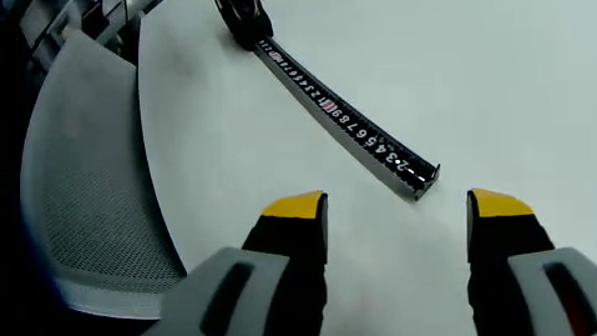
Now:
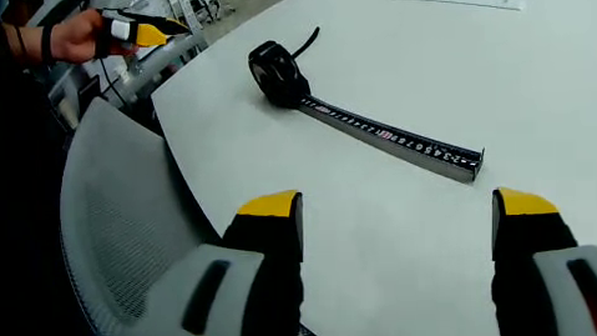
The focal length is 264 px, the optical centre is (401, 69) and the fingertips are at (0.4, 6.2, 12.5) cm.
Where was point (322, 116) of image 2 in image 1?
[272, 65]
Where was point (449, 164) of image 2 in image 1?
[390, 171]
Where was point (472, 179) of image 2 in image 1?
[416, 197]
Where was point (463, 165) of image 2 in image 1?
[408, 177]
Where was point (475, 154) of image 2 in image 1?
[428, 166]
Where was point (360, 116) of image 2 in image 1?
[310, 74]
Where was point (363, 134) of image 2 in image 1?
[305, 98]
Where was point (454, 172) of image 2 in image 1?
[395, 183]
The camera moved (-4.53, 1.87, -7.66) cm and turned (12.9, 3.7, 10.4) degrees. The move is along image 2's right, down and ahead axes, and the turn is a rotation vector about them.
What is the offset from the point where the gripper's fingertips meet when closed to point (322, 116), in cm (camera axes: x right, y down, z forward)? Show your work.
Match in image 1: (272, 65)
Lens distortion: too large to triangulate
Estimated depth ≈ 31.3 cm
Right of the camera ≈ -9.8 cm
Down from the camera ≈ 5.8 cm
From the fingertips = (right, down, depth) − fingertips = (-9.8, 5.8, 31.3) − (0.4, 6.2, 12.5) = (-10.2, -0.4, 18.8) cm
Between the fingers? no
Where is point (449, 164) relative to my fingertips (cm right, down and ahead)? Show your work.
Match in image 1: (390, 171)
Lens distortion: small
Corrected for the turn = (390, 171) rotated by (-12.9, -3.7, -10.4) degrees = (397, 249)
Shift in y = 249 − 164 = 85 px
Pixels from centre = 249 − 69 = 180 px
Depth = (focal length × move down − pixels from centre × move ahead) ÷ shift = (264 × 1.87 − 180 × (-7.66)) ÷ 85 = (493.68 − (-1378.8)) ÷ 85 = 1872.48 ÷ 85 = 22.0 cm
Right of the camera ≈ 4.3 cm
Down from the camera ≈ 8.3 cm
From the fingertips = (right, down, depth) − fingertips = (4.3, 8.3, 22.0) − (0.4, 6.2, 12.5) = (3.9, 2.1, 9.5) cm
Between the fingers? no
